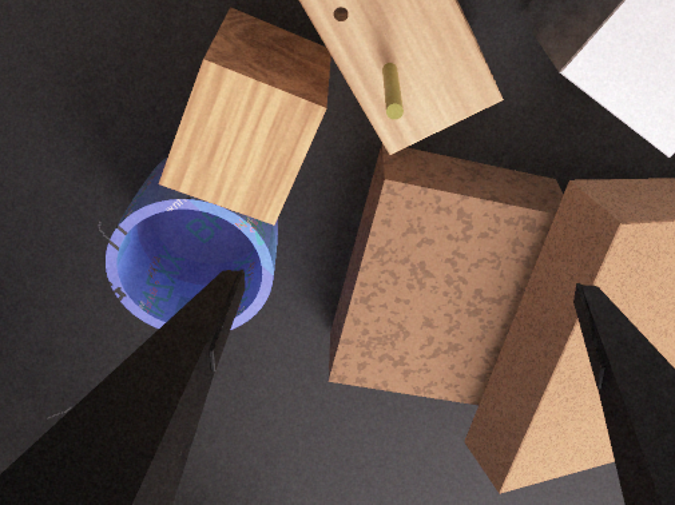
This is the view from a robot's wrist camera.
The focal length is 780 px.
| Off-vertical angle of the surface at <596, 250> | 25° |
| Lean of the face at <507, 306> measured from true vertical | 90° |
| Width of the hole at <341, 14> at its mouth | 4 millimetres |
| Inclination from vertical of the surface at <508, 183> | 0° |
